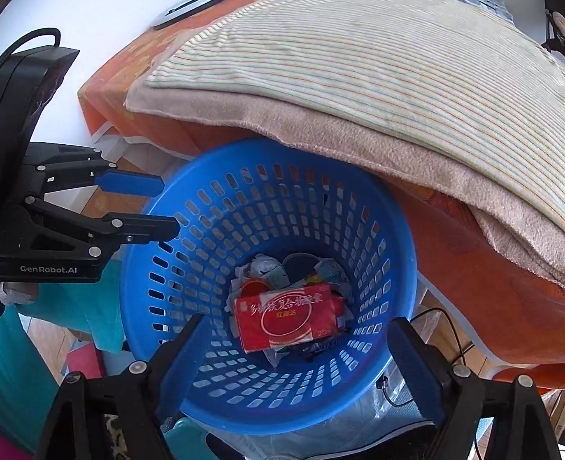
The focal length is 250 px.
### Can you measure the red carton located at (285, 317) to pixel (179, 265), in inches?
5.9 in

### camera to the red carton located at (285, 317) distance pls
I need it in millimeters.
317 mm

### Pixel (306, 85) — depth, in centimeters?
16.7 cm

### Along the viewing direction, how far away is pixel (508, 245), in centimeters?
10.3 cm

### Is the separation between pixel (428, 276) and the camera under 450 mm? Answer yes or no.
Yes

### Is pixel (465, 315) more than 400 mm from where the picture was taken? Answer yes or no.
No

